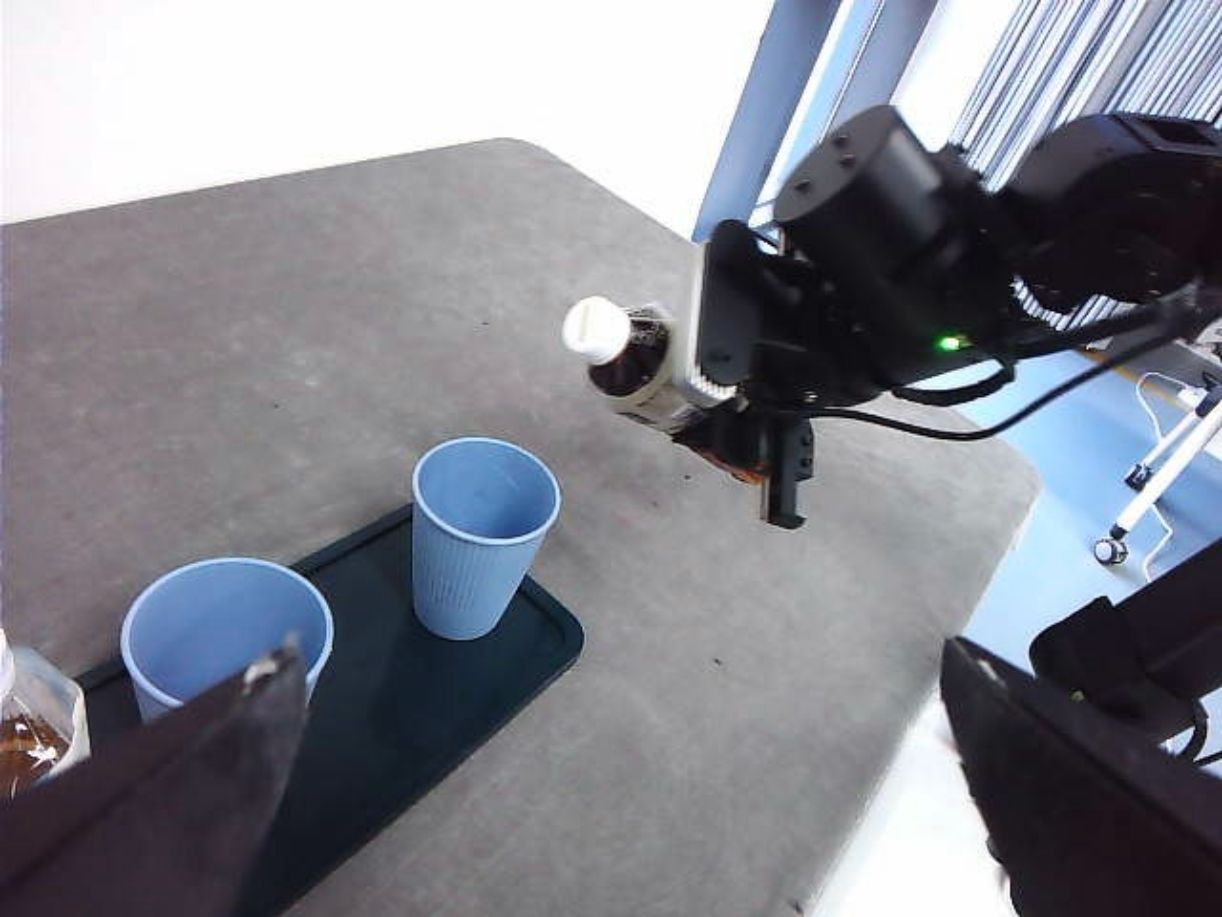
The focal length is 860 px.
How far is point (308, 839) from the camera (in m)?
0.432
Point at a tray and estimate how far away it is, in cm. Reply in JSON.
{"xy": [409, 702], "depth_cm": 50.4}
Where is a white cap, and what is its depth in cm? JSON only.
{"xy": [596, 333], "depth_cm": 37.3}
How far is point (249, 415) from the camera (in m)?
0.641
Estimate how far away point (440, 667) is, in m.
0.527
